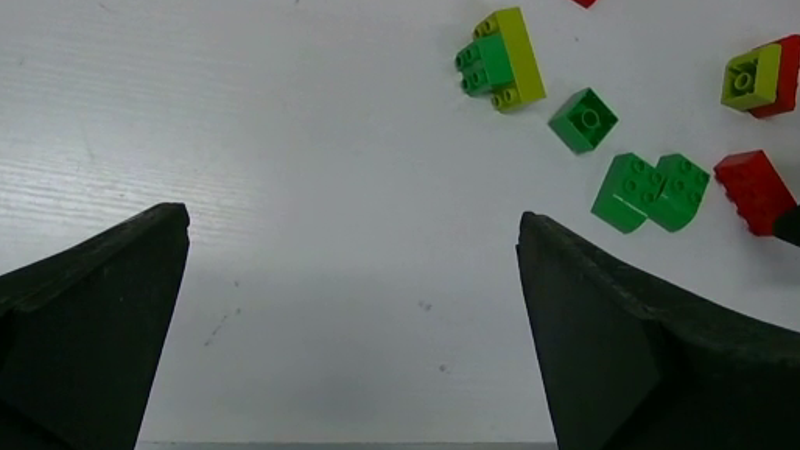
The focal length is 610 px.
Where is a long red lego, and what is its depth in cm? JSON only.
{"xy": [749, 178], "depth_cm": 43.9}
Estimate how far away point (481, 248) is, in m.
0.404
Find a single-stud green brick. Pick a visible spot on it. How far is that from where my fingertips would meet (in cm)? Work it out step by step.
Where the fingertips would meet: at (348, 222), depth: about 14.9 cm
Single-stud green brick: at (582, 123), depth: about 41.4 cm
Forward = object depth - fingertip depth = 41.4 - 14.9 = 26.5 cm
Right of the fingertips: about 14.8 cm
Down from the fingertips: about -3.7 cm
Total distance = sqrt(forward^2 + right^2 + down^2) = sqrt(26.5^2 + 14.8^2 + (-3.7)^2) = 30.6 cm
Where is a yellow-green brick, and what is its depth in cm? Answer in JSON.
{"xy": [506, 22], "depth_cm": 39.9}
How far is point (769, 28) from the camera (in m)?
0.500
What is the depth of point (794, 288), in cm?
46.7
